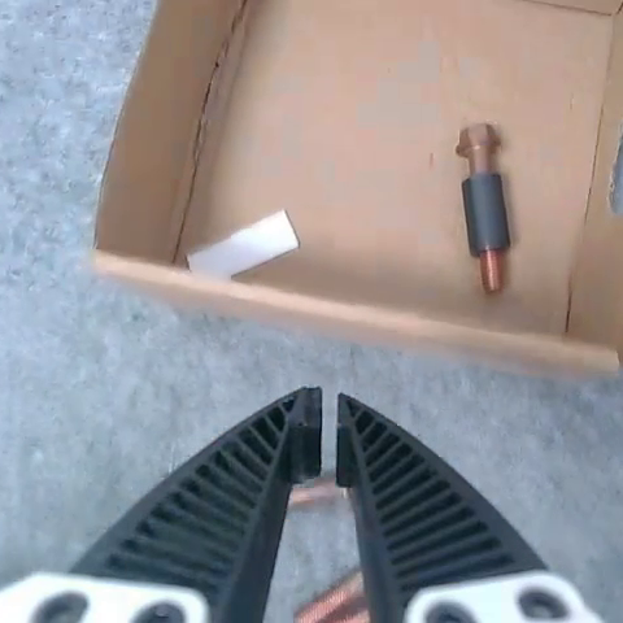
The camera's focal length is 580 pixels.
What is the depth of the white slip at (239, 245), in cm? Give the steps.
Actual size ≈ 1.8 cm
Edge pixels: (234, 233), (250, 268)
Apparent size = √((250 - 234)² + (268 - 233)²) = 38 px
Distance = focal length · actual size / apparent size = 580 · 1.8 / 38 = 27.5 cm
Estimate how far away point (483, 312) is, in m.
0.260
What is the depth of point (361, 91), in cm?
28.2
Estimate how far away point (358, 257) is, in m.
0.266
